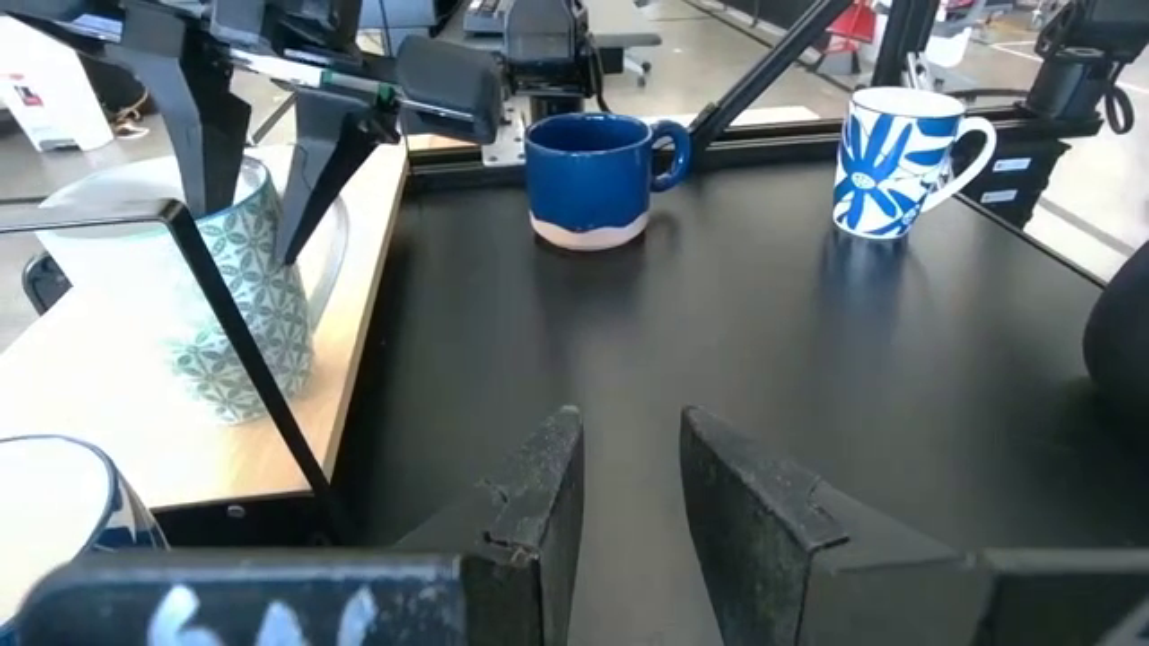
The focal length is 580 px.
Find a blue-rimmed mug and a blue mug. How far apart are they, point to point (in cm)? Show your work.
Blue-rimmed mug: at (903, 128), depth ≈ 42.8 cm
Blue mug: at (593, 180), depth ≈ 44.6 cm
Gap in the image plane ≈ 23.3 cm
Depth gap = 44.6 - 42.8 = 1.8 cm
Total distance = √(gap in the image plane² + depth gap²) = √(23.3² + 1.8²) = 23.4 cm
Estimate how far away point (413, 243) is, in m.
0.504
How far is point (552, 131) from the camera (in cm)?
50.6
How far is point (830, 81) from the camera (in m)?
3.454
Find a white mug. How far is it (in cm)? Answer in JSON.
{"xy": [121, 261], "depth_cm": 19.4}
